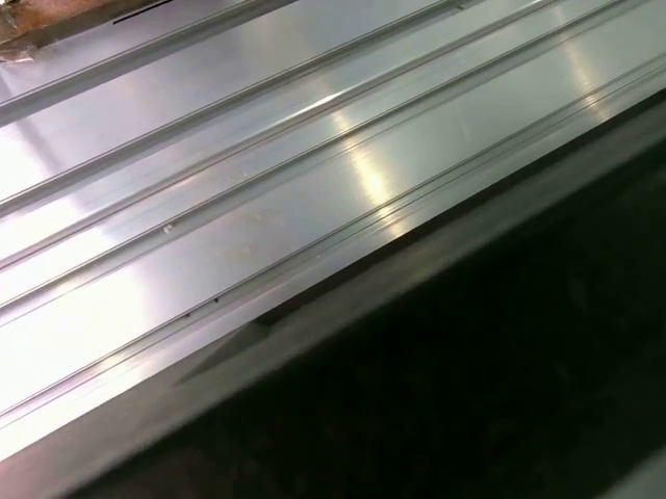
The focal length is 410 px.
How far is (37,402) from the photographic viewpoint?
0.564 feet

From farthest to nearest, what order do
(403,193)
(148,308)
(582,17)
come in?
1. (582,17)
2. (403,193)
3. (148,308)

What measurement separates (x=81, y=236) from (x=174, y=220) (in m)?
0.04

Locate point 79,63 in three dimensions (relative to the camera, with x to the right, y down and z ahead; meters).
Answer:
(-0.116, -0.087, 0.186)

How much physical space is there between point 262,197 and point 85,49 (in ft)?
0.35

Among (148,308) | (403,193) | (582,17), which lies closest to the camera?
(148,308)

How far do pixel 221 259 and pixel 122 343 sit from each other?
0.183ft

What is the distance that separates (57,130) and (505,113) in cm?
21.6

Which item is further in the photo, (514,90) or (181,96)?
(514,90)

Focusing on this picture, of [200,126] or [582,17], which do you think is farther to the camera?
[582,17]

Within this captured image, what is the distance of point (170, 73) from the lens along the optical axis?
193mm

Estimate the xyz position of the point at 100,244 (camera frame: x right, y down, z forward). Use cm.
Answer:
(-10.3, -0.4, 18.0)

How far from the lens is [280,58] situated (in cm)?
20.1

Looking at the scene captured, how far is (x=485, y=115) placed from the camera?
0.21m

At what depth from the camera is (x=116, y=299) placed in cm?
18.0

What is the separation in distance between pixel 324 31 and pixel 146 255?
0.458ft

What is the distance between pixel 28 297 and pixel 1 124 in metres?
0.08

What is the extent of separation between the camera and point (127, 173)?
185mm

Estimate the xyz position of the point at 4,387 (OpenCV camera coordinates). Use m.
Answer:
(-0.137, 0.056, 0.170)

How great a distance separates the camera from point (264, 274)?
0.19 metres

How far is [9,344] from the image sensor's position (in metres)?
0.17

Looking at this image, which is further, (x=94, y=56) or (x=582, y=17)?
(x=582, y=17)

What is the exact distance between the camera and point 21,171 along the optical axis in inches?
7.03
